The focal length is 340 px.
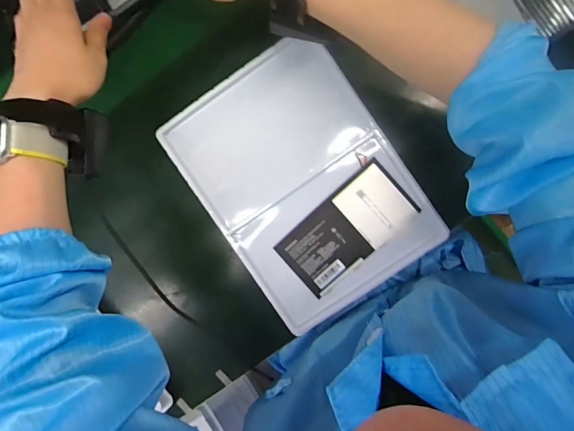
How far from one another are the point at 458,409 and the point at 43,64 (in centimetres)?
43.0

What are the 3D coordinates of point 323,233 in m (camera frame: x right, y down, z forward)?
(0.049, 0.023, 0.437)

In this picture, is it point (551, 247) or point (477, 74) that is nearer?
point (551, 247)

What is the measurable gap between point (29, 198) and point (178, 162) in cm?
17.5

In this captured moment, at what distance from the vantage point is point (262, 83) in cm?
43.5

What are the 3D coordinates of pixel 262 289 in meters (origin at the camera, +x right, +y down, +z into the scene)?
(-0.029, 0.096, 0.445)

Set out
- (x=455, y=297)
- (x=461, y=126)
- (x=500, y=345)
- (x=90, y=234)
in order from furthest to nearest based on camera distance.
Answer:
(x=90, y=234), (x=455, y=297), (x=461, y=126), (x=500, y=345)

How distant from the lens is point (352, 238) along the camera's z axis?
1.417 feet

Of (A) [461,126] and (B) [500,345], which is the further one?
(A) [461,126]

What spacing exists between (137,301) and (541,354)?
48.4 cm

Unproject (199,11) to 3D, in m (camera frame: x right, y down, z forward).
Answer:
(-0.109, -0.258, 0.441)

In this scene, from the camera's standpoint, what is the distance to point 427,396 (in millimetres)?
215

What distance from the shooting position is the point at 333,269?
43.7 centimetres

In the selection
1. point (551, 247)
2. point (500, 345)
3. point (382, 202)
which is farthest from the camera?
point (382, 202)

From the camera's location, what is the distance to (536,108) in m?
0.209

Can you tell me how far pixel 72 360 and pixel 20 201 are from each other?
135 mm

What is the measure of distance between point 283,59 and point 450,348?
37.1 centimetres

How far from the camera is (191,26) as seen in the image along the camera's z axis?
0.447m

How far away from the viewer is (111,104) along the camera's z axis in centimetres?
47.4

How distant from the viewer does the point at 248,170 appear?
1.474ft

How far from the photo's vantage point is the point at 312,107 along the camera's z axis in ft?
1.414

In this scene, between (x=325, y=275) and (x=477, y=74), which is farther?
(x=325, y=275)

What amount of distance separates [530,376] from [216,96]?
16.57 inches
